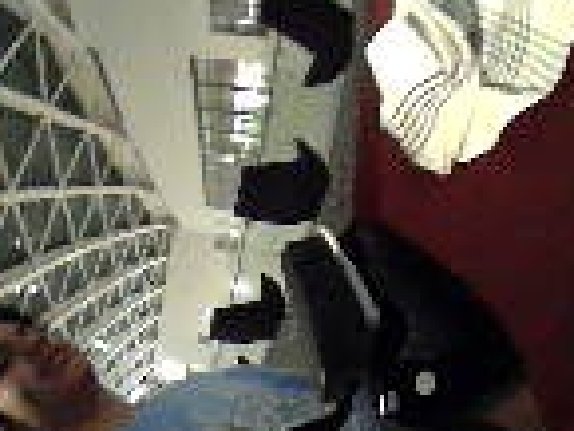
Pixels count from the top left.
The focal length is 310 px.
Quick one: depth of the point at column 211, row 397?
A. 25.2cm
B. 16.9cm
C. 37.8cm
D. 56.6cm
C.
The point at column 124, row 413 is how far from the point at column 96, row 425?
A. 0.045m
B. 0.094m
A.
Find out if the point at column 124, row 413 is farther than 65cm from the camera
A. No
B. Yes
A.
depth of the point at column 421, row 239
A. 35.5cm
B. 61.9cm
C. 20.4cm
A.
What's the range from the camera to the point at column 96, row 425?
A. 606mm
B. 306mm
B.
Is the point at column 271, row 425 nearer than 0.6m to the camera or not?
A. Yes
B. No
A.
